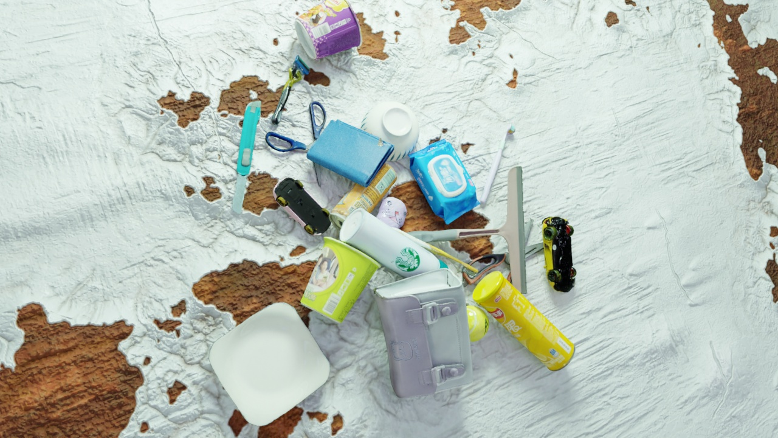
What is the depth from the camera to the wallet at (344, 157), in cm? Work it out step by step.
Edge pixels: (318, 137), (381, 167)
True size parallel to the image plane: about 13.0 cm
Size in the image = sqrt((381 - 318)^2 + (167 - 137)^2) = 70 px
Focal length: about 560 px
Distance = focal length * true size / size in the image = 560 * 13.0 / 70 = 104.0 cm
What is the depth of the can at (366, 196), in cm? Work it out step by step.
Edge pixels: (391, 166), (337, 228)
True size parallel to the image plane: about 15.2 cm
Size in the image = sqrt((391 - 337)^2 + (228 - 166)^2) = 82 px
Distance = focal length * true size / size in the image = 560 * 15.2 / 82 = 103.8 cm
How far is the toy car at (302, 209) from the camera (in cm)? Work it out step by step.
Edge pixels: (279, 182), (326, 230)
True size parallel to the image plane: about 12.2 cm
Size in the image = sqrt((326 - 279)^2 + (230 - 182)^2) = 67 px
Distance = focal length * true size / size in the image = 560 * 12.2 / 67 = 102.0 cm
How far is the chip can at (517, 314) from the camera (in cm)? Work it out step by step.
Edge pixels: (480, 280), (566, 364)
True size parallel to the image plane: about 22.7 cm
Size in the image = sqrt((566 - 480)^2 + (364 - 280)^2) = 120 px
Distance = focal length * true size / size in the image = 560 * 22.7 / 120 = 105.9 cm
